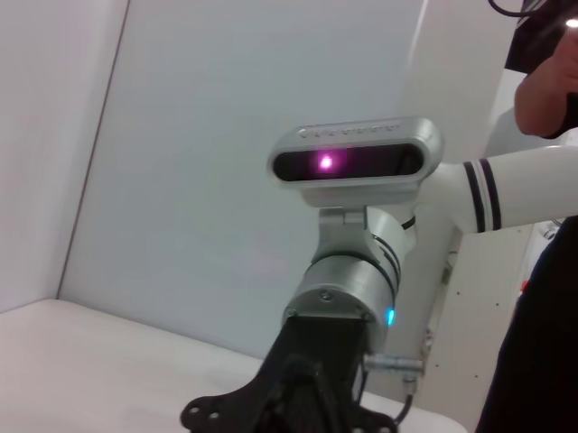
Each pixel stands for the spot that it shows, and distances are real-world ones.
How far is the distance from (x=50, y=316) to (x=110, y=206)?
0.552 feet

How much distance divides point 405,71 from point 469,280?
4.458ft

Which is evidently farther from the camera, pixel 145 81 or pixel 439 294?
pixel 439 294

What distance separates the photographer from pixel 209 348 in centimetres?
75.2

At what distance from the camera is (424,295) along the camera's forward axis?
1.945 metres

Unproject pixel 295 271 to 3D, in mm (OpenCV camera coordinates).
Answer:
(17, 71, 748)

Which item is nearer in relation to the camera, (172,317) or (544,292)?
(172,317)

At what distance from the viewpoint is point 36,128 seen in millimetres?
642

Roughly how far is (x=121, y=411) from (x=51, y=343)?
0.165 meters

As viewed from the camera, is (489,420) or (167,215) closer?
(167,215)

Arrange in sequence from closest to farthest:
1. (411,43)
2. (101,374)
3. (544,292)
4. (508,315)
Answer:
(101,374) < (411,43) < (544,292) < (508,315)

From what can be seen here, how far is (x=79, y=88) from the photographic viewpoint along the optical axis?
71.2 cm

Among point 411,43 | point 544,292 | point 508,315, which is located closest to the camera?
point 411,43

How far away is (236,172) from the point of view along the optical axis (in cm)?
75.1

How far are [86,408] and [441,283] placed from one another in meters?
1.661

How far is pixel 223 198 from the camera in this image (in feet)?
2.480

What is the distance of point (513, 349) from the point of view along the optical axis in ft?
3.537

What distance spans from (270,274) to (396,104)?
28.1 centimetres

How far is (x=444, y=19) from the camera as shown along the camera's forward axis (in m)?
1.131

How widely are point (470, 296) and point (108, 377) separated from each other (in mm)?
1580

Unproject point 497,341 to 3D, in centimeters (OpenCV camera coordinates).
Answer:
(73.4, 42.2, 190.5)

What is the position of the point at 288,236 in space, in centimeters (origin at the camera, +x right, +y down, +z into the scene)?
(0.7, 2.4, 74.6)

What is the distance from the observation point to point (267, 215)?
2.454 ft
